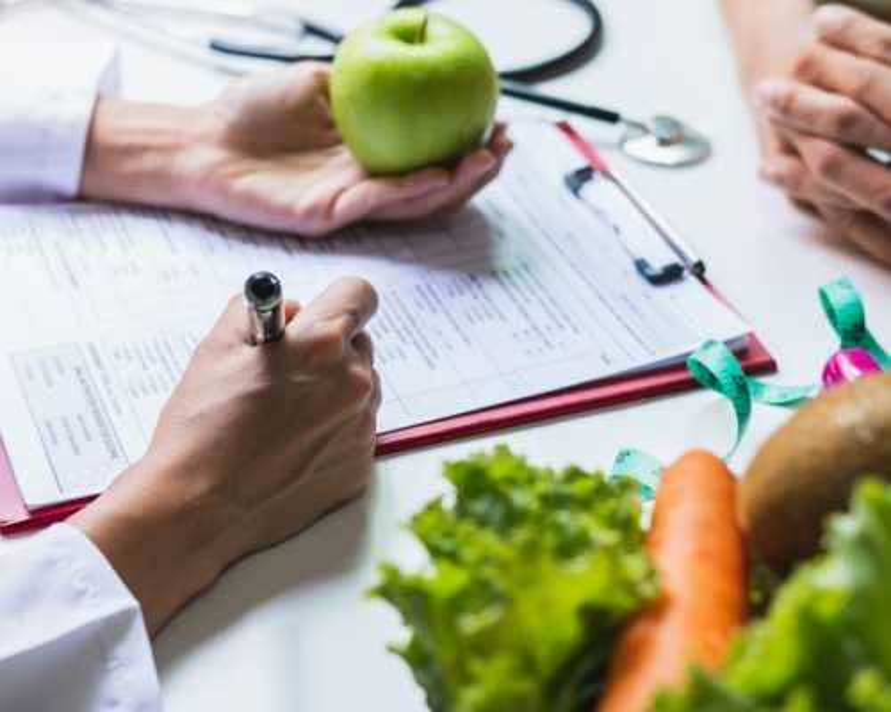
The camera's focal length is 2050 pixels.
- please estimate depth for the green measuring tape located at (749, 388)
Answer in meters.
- approx. 0.877 m
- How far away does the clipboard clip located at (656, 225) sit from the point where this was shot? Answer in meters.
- approx. 0.986 m
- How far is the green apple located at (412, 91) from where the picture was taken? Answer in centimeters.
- approx. 95.4 cm
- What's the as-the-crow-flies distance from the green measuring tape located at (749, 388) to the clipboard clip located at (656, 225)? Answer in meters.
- approx. 0.137 m
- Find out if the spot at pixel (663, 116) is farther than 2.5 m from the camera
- no
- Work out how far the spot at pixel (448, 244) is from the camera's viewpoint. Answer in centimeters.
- approx. 98.2 cm
